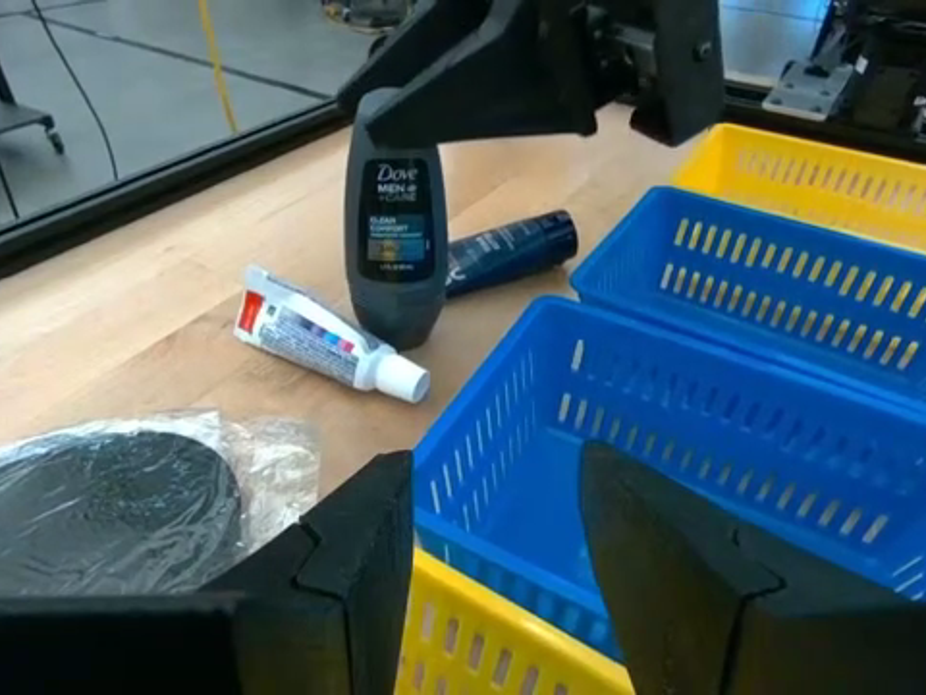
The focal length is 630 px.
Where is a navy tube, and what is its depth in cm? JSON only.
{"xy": [508, 248], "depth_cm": 33.4}
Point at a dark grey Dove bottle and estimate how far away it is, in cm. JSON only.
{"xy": [396, 230], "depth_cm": 25.8}
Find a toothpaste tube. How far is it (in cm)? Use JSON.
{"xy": [330, 342], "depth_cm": 27.0}
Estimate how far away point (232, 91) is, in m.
3.308
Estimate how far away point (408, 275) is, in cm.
26.8
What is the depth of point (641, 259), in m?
0.310
